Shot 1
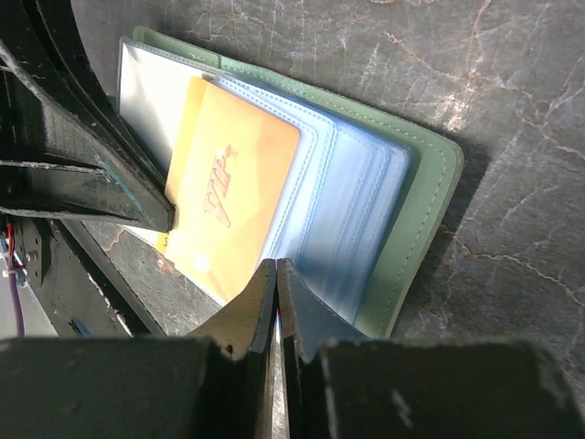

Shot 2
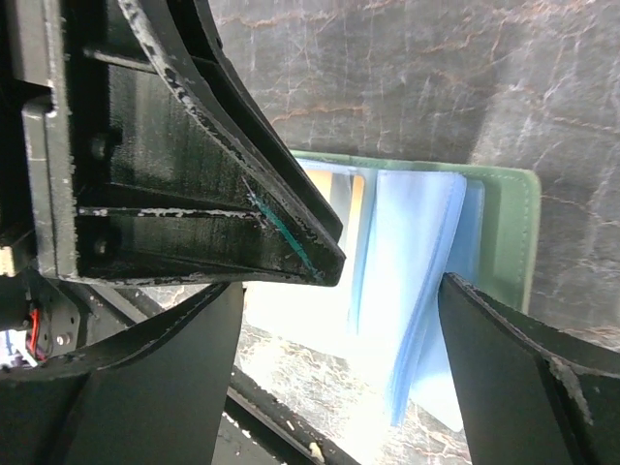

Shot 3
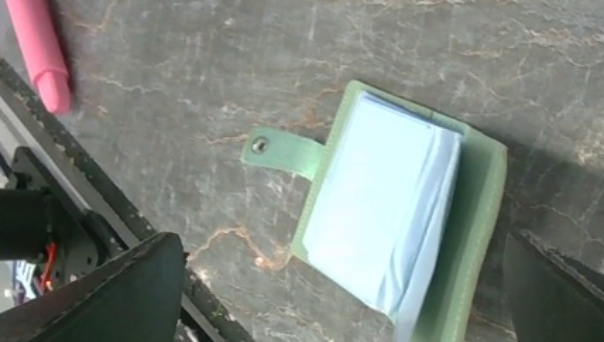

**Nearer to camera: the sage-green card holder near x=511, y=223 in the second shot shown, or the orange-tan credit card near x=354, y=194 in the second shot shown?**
The sage-green card holder.

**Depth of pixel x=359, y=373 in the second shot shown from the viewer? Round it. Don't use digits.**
Twenty-two centimetres.

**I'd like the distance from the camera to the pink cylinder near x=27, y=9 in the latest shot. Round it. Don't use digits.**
Fifty-nine centimetres.

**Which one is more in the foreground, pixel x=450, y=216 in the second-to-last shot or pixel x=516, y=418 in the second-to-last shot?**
Pixel x=516, y=418 in the second-to-last shot.

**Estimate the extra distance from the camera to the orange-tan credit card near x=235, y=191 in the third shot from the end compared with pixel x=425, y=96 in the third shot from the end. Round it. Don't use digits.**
Four centimetres.

